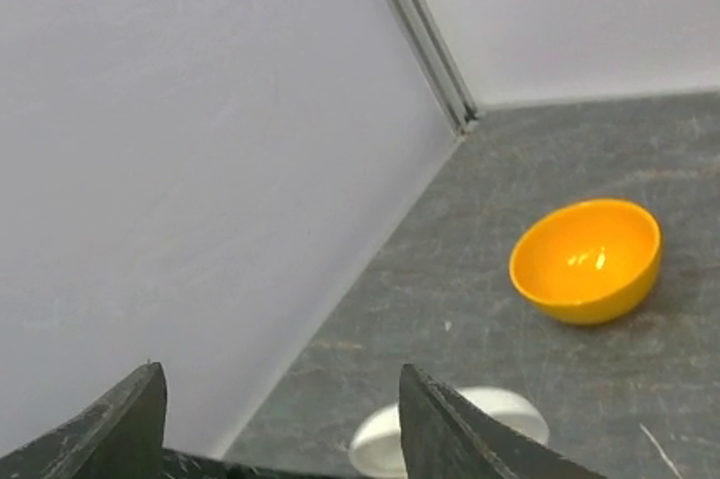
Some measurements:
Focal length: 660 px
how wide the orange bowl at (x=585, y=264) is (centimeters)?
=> I'd estimate 11.0 cm.
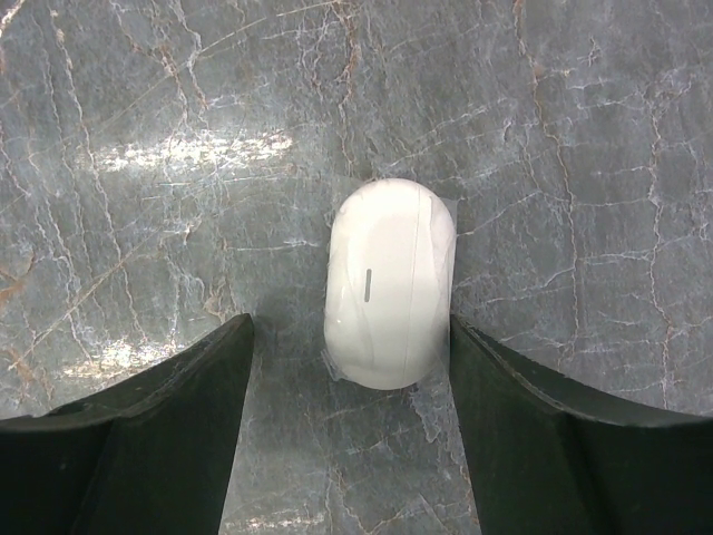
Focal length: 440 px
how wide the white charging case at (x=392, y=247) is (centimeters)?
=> I'd estimate 3.8 cm.
